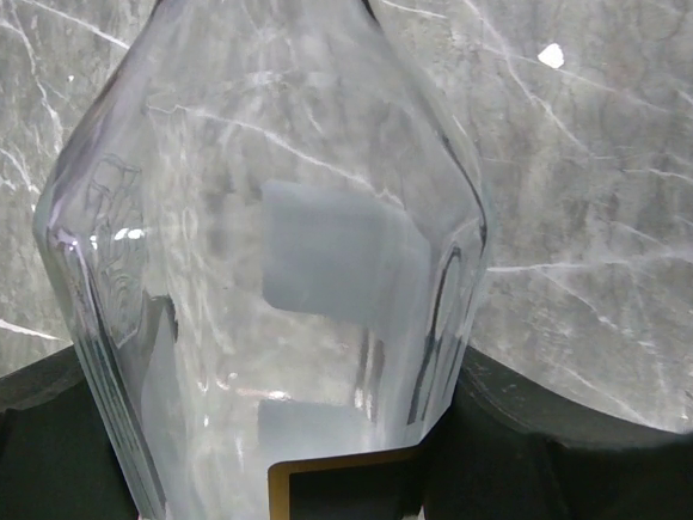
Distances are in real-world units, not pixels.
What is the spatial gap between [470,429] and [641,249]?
153 millimetres

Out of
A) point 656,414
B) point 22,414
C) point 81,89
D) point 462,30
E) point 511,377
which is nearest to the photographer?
point 22,414

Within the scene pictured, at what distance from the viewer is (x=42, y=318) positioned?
12.32 inches

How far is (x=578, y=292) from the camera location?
0.691 ft

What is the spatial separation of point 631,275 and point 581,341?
3.1 cm

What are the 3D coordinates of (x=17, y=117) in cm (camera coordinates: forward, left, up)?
(32.4, 21.8, 9.4)

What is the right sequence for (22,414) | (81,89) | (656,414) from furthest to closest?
(81,89), (656,414), (22,414)

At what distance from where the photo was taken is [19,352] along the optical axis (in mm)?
319

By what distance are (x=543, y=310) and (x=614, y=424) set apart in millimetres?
150

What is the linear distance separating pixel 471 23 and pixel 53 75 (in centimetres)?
25.6

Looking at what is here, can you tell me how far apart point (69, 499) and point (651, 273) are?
0.670ft

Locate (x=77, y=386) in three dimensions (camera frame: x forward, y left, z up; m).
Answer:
(0.082, 0.044, -0.021)

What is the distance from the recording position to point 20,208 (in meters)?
0.321

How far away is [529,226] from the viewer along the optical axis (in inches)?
8.55

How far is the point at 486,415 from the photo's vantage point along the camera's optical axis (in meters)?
0.079

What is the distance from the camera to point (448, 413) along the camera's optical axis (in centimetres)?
9.6

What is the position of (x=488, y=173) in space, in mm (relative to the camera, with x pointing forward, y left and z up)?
(223, -60, 37)

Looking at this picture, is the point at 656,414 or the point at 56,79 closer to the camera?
the point at 656,414

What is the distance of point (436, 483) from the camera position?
0.338 ft

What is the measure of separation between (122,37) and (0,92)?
4.31 inches

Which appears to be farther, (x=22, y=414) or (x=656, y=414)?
(x=656, y=414)

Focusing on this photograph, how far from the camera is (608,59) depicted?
20.8 cm

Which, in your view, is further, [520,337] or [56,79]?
[56,79]
